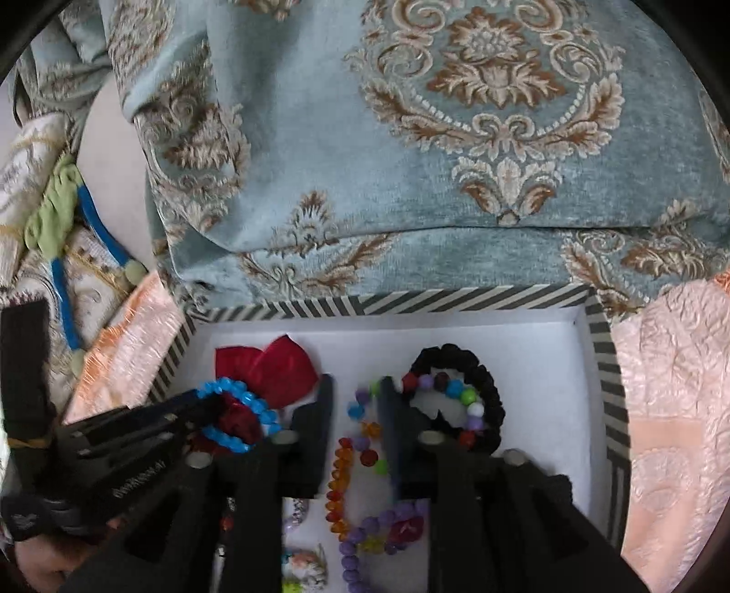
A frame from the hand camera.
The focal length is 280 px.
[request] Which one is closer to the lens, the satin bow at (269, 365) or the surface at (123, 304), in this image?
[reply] The satin bow at (269, 365)
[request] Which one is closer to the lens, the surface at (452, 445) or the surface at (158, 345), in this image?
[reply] The surface at (452, 445)
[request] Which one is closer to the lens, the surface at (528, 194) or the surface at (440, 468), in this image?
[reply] The surface at (440, 468)
